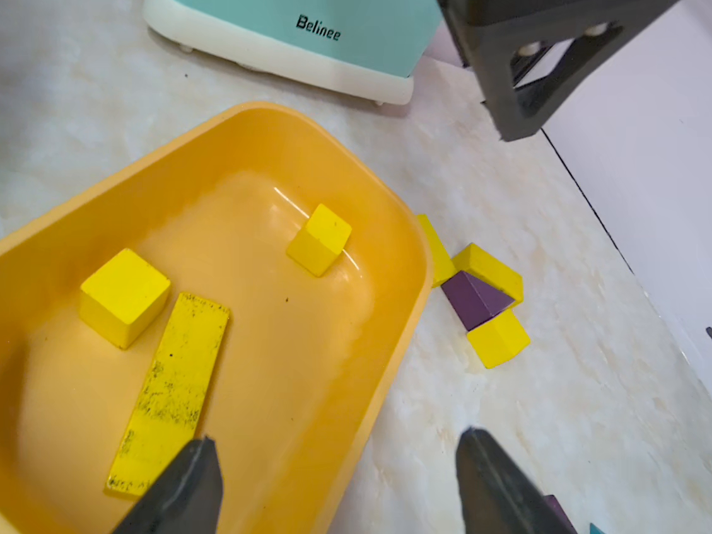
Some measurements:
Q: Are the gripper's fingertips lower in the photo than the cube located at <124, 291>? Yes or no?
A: yes
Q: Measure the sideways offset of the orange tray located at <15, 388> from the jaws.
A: left by 147 millimetres
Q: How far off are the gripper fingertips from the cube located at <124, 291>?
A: 153 millimetres
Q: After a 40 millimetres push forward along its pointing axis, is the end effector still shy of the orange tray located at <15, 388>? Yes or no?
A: yes
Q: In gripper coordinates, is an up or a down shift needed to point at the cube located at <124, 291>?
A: down
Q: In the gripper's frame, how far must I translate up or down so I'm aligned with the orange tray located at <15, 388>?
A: down by 62 millimetres
